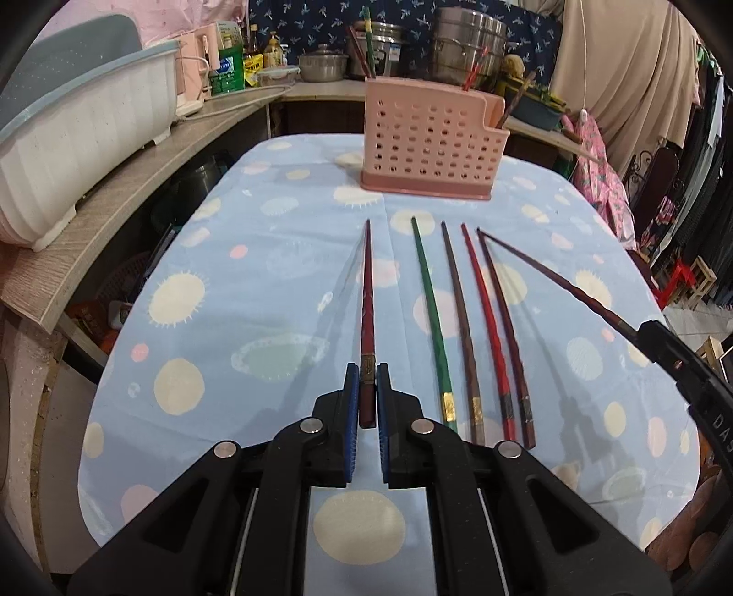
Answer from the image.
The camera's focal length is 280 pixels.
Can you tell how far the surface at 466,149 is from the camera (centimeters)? 29.7 cm
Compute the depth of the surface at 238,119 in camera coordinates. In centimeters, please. 42.6 cm
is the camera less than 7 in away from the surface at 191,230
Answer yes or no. No
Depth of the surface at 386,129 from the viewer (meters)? 0.284 m
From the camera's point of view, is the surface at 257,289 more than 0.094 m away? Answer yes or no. Yes
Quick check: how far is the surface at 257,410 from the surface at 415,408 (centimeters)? 12.8 cm
